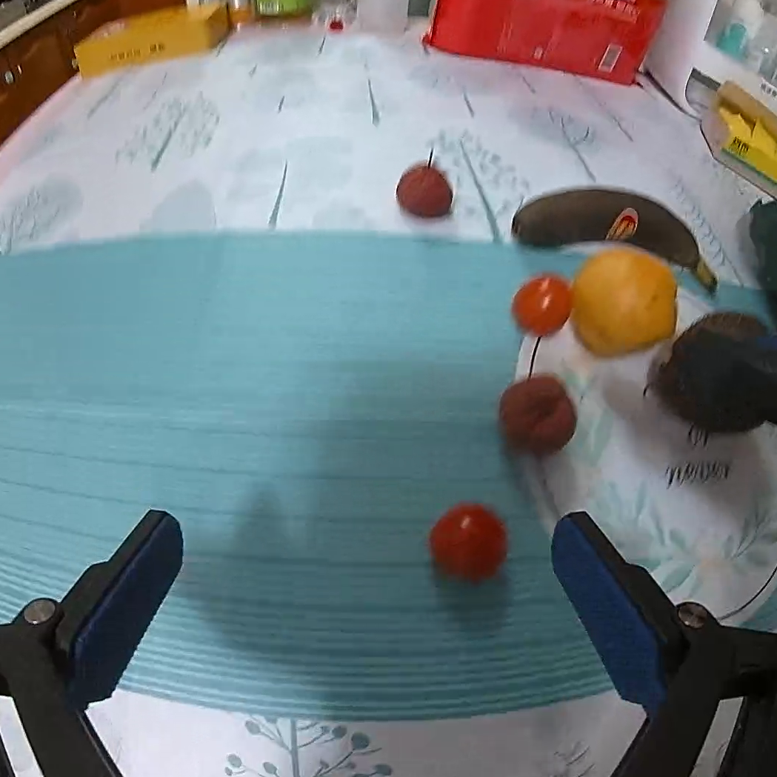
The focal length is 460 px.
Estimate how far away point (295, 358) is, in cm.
19.6
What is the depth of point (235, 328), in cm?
20.4
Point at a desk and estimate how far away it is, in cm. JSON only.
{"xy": [217, 132], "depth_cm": 29.1}
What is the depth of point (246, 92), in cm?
32.6
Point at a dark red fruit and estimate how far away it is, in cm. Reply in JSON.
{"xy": [537, 415], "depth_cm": 16.0}
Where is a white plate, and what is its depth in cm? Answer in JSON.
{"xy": [735, 554], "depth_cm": 15.4}
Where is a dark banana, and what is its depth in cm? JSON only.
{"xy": [609, 224], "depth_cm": 22.6}
